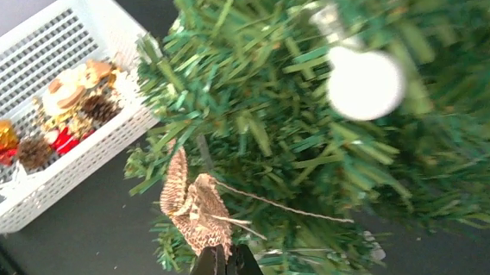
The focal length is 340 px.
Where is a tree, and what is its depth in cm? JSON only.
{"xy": [235, 78], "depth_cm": 12.6}
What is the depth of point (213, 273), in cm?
7.3
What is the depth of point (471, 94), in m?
0.112
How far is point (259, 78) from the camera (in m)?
0.129
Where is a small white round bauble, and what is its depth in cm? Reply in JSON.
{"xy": [366, 85], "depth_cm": 7.4}
